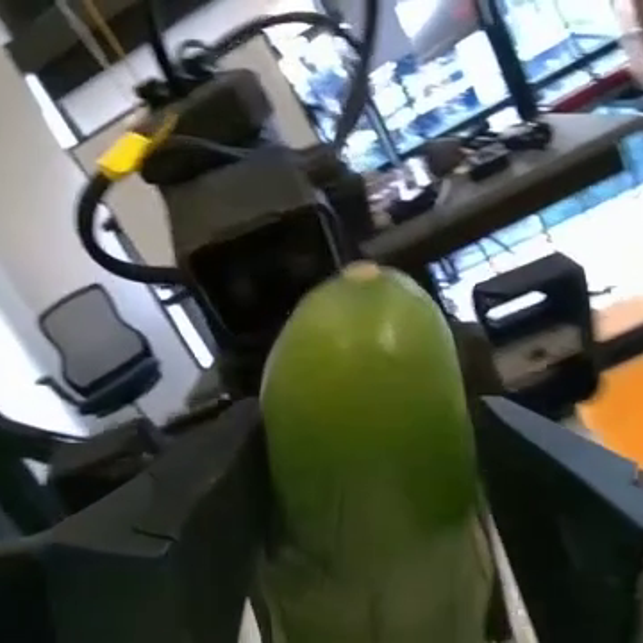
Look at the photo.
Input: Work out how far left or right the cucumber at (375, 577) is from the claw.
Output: left 0.3 cm
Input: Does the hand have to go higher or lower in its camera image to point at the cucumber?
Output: down
